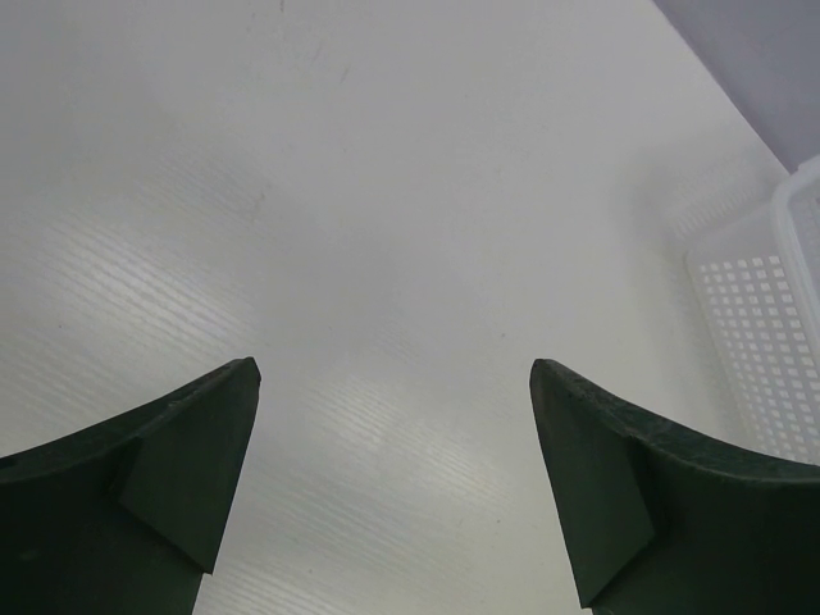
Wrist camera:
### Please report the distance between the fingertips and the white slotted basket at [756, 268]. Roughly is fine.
37 centimetres

